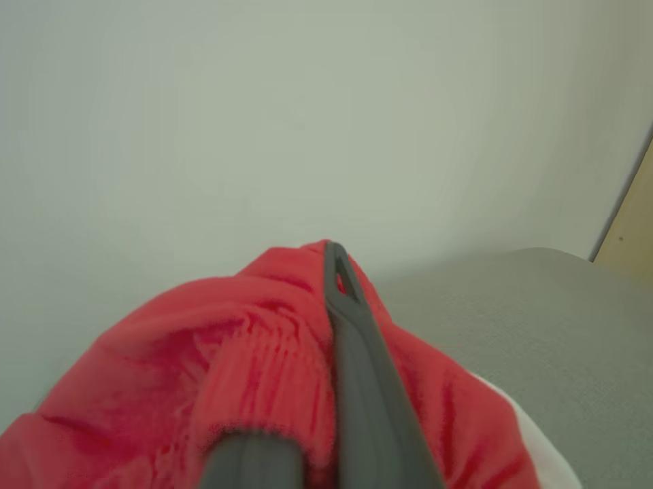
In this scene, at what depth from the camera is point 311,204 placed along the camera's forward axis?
0.488m

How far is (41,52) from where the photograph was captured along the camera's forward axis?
28.0cm

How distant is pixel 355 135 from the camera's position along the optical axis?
469mm

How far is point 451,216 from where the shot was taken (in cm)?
65.2

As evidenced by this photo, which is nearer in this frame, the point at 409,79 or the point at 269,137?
the point at 269,137

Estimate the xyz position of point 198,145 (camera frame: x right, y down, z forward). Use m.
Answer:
(-0.146, -0.114, 0.379)

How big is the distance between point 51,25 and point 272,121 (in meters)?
0.228

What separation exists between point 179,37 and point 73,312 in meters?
0.337

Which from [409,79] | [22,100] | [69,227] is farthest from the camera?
[409,79]

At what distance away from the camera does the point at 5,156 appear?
11.60 inches

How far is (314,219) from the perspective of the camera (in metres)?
0.504

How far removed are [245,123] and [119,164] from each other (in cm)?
14.7

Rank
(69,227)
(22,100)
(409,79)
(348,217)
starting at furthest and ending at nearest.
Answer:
(348,217)
(409,79)
(69,227)
(22,100)

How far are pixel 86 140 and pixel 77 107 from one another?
3.2cm

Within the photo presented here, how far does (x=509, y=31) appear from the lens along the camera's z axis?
19.79 inches

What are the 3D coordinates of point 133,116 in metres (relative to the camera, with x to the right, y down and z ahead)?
(-0.200, -0.134, 0.336)

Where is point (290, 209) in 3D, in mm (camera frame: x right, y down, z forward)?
(-50, -49, 476)

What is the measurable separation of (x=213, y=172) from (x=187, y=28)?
15.0cm

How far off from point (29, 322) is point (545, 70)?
2.752 ft

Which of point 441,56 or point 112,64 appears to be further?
point 441,56

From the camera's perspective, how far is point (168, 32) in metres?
0.319

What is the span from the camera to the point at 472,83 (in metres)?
0.518
